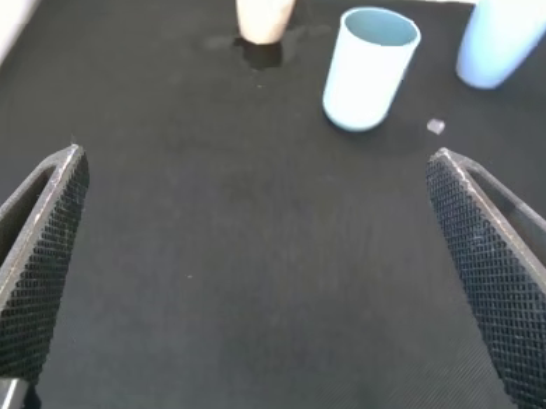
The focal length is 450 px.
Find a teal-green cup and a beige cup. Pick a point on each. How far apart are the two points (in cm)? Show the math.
Teal-green cup: pixel (370, 63), depth ≈ 39.3 cm
Beige cup: pixel (266, 11), depth ≈ 52.6 cm
Offset across the image ≈ 12.2 cm
Depth offset = 52.6 - 39.3 = 13.3 cm
Total distance = sqrt(offset across the image^2 + depth offset^2) = sqrt(12.2^2 + 13.3^2) = 18.0 cm
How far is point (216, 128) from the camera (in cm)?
45.8
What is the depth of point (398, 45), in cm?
42.8
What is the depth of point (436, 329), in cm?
31.9
